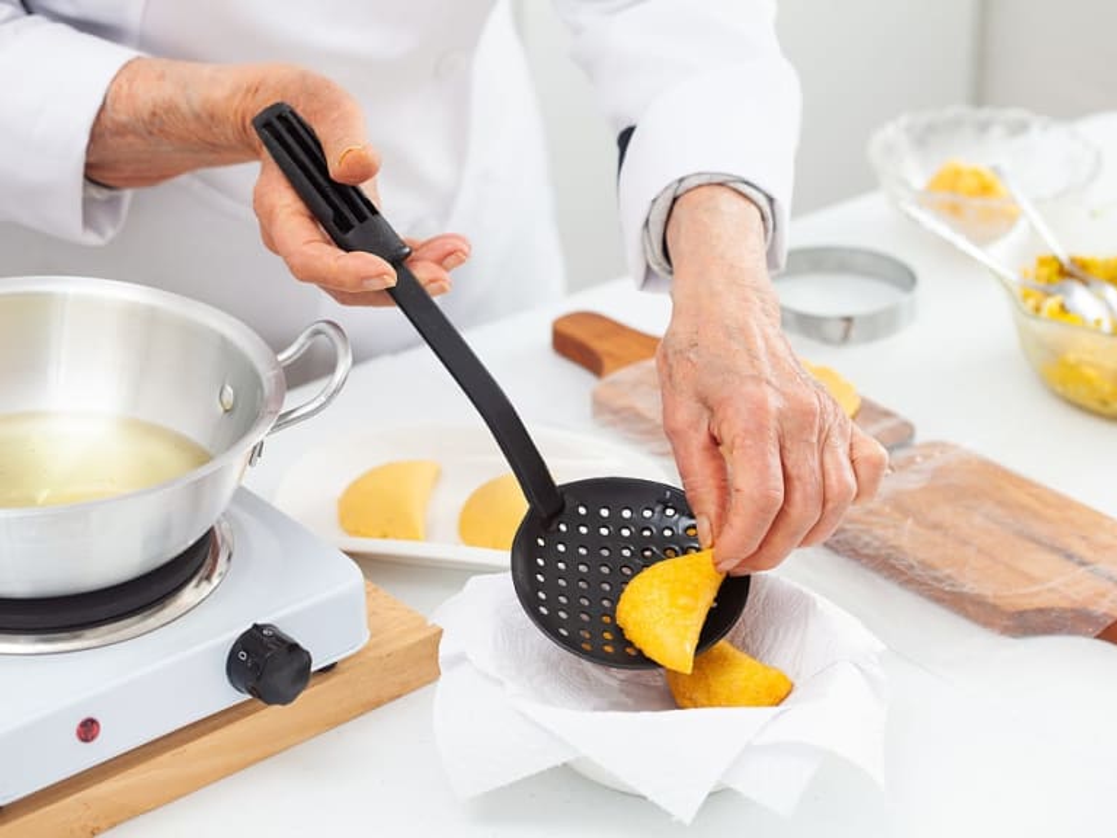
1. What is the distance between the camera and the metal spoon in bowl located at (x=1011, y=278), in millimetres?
1425 millimetres
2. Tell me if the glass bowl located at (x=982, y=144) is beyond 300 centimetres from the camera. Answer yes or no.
no
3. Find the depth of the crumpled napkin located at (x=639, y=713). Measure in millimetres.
1049 millimetres
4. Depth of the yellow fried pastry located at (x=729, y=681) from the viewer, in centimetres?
108.2 centimetres
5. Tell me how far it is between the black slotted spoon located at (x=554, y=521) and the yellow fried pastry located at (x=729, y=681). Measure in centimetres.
12.3 centimetres
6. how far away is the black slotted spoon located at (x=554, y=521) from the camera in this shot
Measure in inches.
45.0 inches
